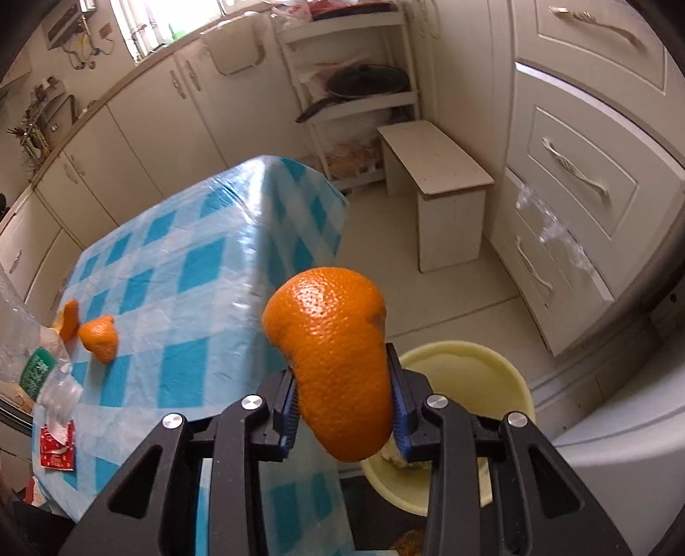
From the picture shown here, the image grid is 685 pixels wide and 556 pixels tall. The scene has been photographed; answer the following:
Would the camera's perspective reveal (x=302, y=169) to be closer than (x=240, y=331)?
No

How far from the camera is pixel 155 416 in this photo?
0.151 metres

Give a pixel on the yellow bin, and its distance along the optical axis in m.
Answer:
[485,378], 0.308 m

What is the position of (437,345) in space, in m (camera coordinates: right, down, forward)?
(0.118, 0.083, 0.312)

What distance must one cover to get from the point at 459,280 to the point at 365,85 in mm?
663

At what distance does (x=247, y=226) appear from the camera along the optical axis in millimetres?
255

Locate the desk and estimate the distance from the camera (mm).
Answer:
[188, 273], 239 mm

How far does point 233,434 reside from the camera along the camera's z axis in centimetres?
6.1

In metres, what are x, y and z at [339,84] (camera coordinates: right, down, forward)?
(-0.013, -0.640, 0.716)

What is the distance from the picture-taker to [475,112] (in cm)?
46.0

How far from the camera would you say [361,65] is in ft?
2.280

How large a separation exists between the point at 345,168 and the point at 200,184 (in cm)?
58.6

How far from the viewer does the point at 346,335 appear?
0.298 feet

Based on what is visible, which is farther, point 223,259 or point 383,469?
point 383,469

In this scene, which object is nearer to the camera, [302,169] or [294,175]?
[294,175]

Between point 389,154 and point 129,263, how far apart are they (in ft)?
2.377

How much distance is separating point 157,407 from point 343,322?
0.182 meters

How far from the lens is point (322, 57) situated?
70.0cm

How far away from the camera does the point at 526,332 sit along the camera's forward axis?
20.74 inches

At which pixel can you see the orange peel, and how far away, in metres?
(341, 364), 0.086 metres
